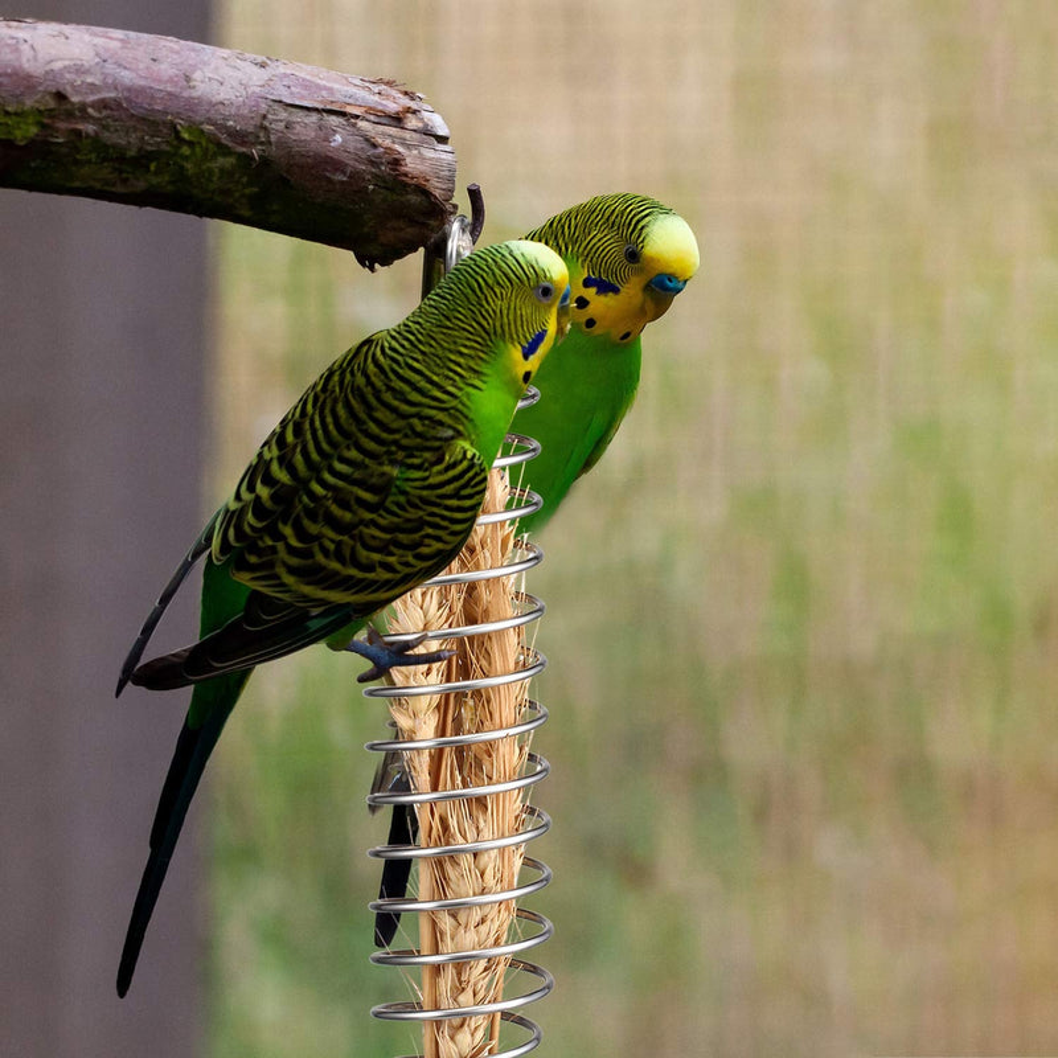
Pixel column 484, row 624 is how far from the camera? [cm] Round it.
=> about 41 centimeters
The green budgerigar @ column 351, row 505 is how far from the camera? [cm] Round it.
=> about 42 centimeters
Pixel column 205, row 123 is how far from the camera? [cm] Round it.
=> about 40 centimeters
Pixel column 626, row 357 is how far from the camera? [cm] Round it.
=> about 50 centimeters
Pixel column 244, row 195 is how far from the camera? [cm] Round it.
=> about 41 centimeters
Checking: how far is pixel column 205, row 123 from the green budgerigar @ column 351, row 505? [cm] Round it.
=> about 8 centimeters
